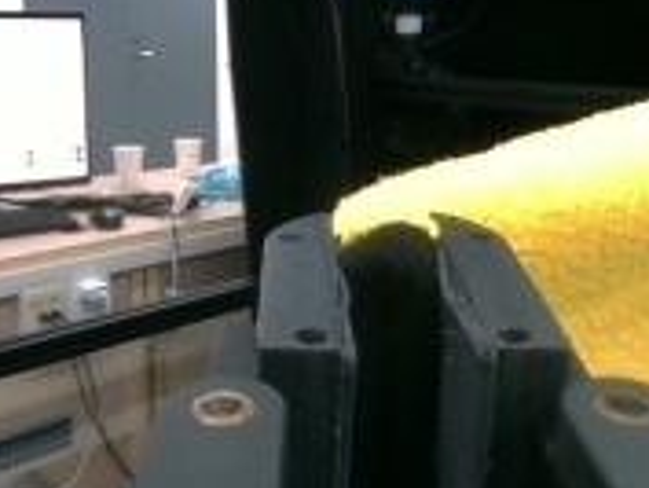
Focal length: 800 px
Q1. Camera distance of the point at column 306, row 49? Measure in feet.
A1. 4.3 ft

Q2. Is the point at column 581, row 16 more in the foreground than the point at column 23, row 420?
A2. yes

Q3. If you measured straight from the point at column 581, row 16 to the point at column 606, row 144 with a ruler, what would you get? Measure in feet.
A3. 3.6 ft

